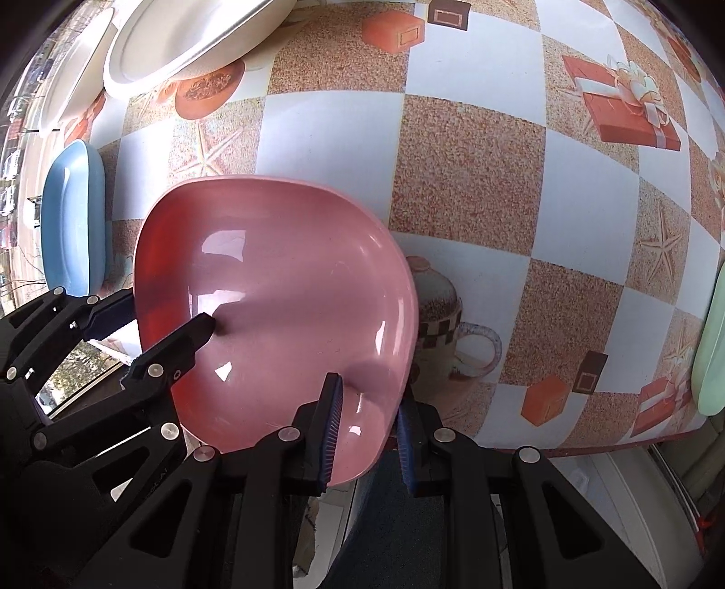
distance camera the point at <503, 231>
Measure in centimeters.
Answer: 13.6 cm
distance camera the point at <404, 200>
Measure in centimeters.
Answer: 13.7 cm
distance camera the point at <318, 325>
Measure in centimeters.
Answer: 13.4 cm
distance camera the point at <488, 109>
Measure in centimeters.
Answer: 11.3 cm
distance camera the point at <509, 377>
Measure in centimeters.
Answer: 16.5 cm
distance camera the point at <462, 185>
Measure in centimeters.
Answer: 13.1 cm
